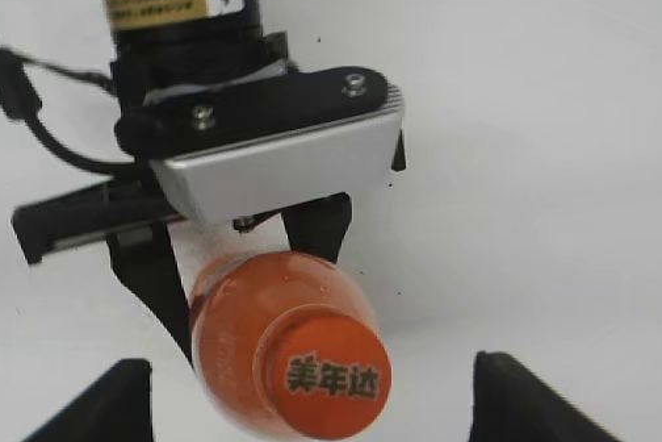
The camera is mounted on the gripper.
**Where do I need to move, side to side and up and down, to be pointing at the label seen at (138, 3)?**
0.056 m left and 0.065 m up.

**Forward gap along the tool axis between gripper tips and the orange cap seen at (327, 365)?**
0.023 m.

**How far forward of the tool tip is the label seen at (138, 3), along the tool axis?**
0.135 m.

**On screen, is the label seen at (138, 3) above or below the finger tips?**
Above.

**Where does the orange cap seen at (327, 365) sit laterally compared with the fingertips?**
0.003 m right.

